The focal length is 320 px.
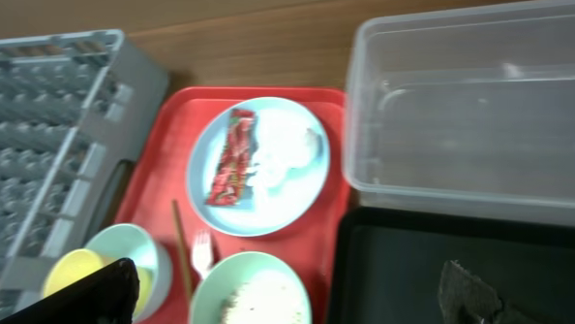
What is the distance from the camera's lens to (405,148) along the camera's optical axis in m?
0.359

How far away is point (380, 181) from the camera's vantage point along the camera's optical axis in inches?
13.85

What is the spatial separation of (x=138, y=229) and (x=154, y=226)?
5.3 centimetres

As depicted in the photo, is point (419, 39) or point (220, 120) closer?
point (419, 39)

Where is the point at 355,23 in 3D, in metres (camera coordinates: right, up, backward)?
(0.100, 0.202, -0.456)

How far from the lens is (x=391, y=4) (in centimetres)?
45.1

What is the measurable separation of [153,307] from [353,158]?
276 mm

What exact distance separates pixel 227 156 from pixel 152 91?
191 millimetres

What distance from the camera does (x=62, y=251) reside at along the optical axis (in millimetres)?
380

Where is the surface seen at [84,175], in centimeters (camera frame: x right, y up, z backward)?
(-26.0, -1.7, -40.1)

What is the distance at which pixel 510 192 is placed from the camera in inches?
12.11

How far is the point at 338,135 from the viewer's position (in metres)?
0.389

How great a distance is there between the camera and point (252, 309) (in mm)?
325

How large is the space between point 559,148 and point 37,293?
586 mm

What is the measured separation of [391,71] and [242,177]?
8.68 inches

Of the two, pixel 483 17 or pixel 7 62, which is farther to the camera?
pixel 7 62

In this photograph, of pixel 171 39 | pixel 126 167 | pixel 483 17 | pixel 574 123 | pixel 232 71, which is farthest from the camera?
pixel 171 39

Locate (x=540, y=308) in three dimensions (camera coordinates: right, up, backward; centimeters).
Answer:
(21.6, -12.5, -26.6)

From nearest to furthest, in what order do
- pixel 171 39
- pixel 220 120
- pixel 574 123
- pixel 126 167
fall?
pixel 574 123, pixel 220 120, pixel 126 167, pixel 171 39

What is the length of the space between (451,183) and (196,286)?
304mm

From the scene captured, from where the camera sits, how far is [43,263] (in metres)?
0.361

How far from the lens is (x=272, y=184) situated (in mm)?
380

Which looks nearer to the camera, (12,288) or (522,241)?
(522,241)
